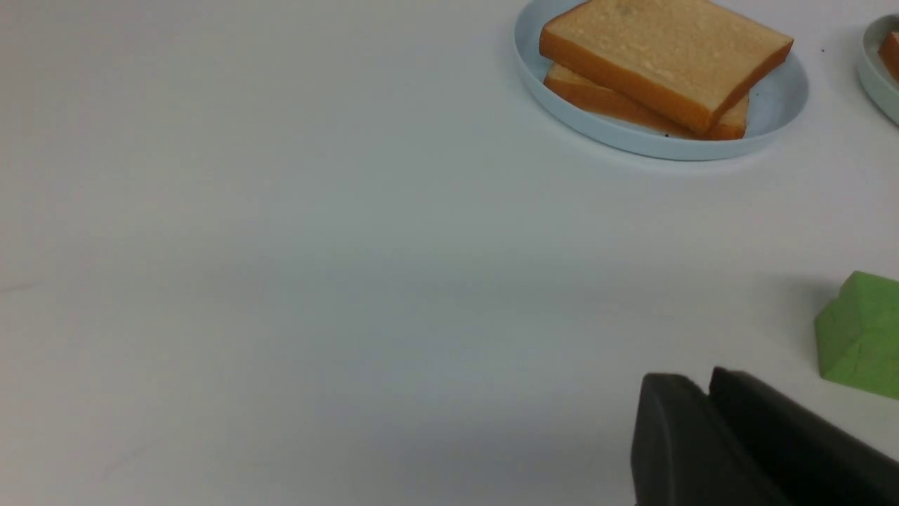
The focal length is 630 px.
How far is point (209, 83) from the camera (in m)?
0.363
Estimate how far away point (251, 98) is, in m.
0.357
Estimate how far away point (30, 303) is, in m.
0.253
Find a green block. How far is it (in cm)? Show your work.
Pixel: (860, 334)
Edge pixels: (856, 271), (856, 388)
Size in the image = 388 - 271 = 117 px
Physical size ≈ 4.8 cm
Depth = focal length · physical size / size in the image = 630 · 4.8 / 117 = 25.8 cm
